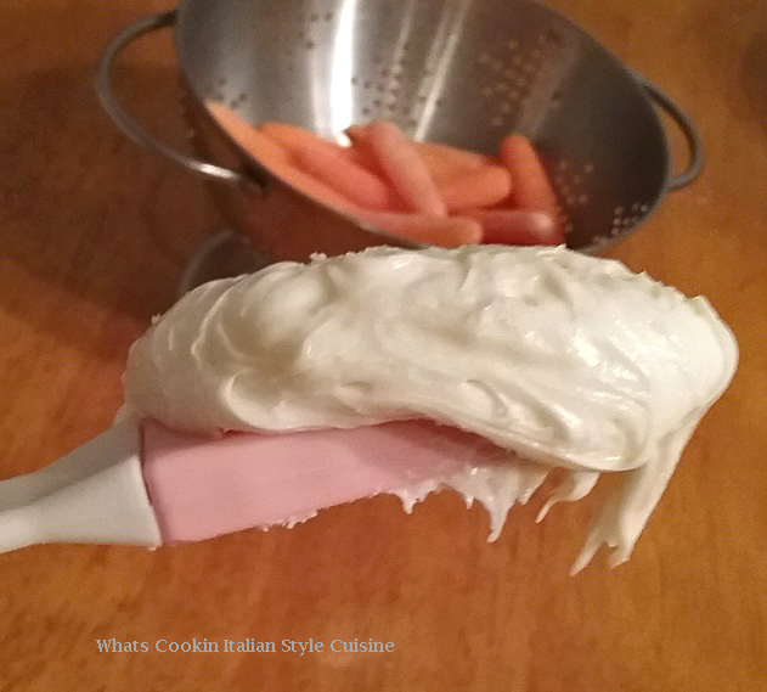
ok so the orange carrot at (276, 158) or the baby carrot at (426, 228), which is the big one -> The orange carrot
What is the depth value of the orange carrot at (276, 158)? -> 54.2 cm
